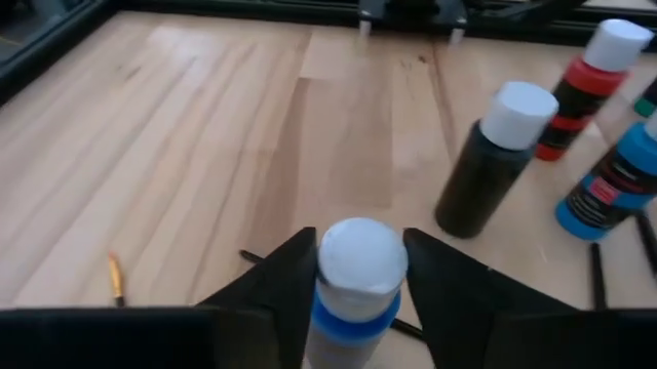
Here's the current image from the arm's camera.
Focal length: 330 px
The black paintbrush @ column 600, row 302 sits 18.9 centimetres from the camera.
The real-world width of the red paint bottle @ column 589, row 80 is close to 3.1 centimetres.
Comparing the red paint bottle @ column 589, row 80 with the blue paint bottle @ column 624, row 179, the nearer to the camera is the blue paint bottle.
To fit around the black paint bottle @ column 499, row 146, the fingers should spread 3.1 centimetres.
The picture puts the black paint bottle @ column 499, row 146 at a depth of 16.3 centimetres.
